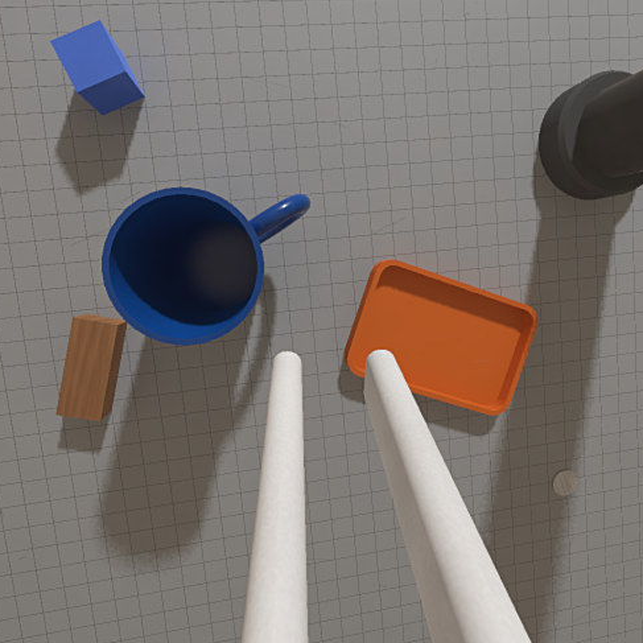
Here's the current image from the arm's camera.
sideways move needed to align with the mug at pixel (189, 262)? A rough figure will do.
3 inches left
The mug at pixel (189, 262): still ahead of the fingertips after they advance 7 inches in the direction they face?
No
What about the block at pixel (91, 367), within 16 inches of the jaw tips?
Yes
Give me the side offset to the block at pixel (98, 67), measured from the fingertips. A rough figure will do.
5 inches left
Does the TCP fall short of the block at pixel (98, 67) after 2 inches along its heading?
Yes
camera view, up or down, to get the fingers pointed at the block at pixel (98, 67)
Up
